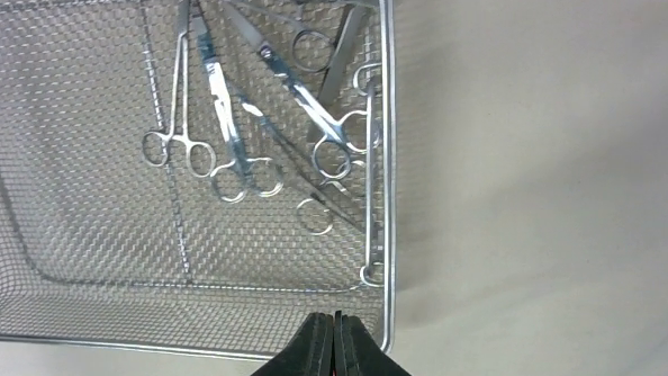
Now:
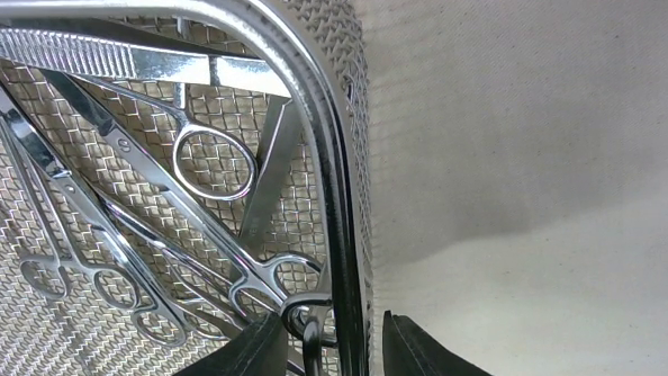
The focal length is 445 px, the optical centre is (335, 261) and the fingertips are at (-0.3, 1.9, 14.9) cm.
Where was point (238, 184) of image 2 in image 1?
[323, 62]
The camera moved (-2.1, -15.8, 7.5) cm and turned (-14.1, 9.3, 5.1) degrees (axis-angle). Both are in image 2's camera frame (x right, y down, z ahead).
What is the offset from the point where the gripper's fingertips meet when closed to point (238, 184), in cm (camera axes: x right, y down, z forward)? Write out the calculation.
Match in image 1: (323, 62)
Lens distortion: small
Without the rotation = (323, 62) rotated by (14.1, -9.3, -5.1) degrees = (215, -90)
Parallax in y = -90 - 184 = -274 px
Pixels from centre = -90 - 261 = -351 px
Depth = (focal length * move down - pixels from centre * move ahead) / parallax = (445 * (-15.8) - (-351) * 7.5) / (-274) = (-7031 - (-2632.5)) / (-274) = -4398.5 / (-274) = 16.1 cm
Right of the camera = (x - centre x) * depth / focal length = (238 - 335) * 16.1 / 445 = -3.5 cm
Down from the camera = (y - centre y) * depth / focal length = (184 - 261) * 16.1 / 445 = -2.8 cm
From the fingertips = (right, down, depth) - fingertips = (-3.5, -2.8, 16.1) - (-0.3, 1.9, 14.9) = (-3.2, -4.7, 1.2) cm
Is that point where the fingertips would close? no
